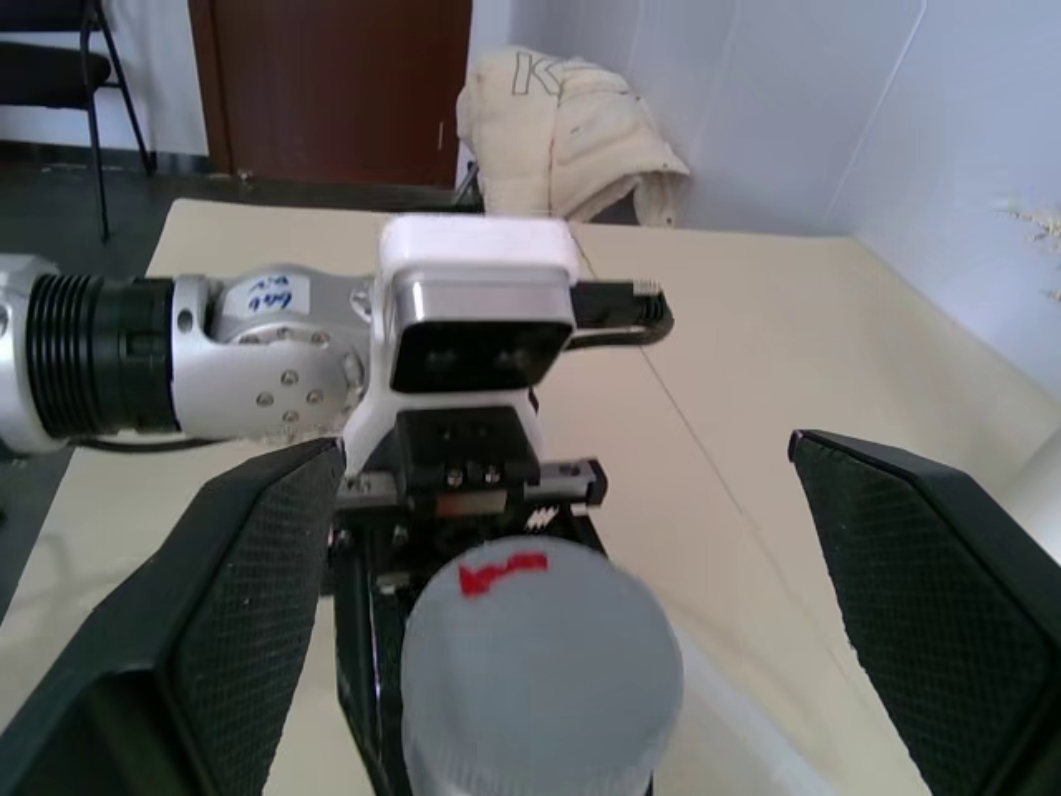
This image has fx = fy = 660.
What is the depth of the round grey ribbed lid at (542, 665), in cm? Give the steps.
Actual size: about 4.7 cm
Edges: (402, 665), (682, 665)
Size in pixels = 682 - 402 = 280 px
Depth = focal length * actual size / size in pixels = 660 * 4.7 / 280 = 11.1 cm
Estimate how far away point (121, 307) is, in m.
0.21
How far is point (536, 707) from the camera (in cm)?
10.0
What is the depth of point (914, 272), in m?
0.77
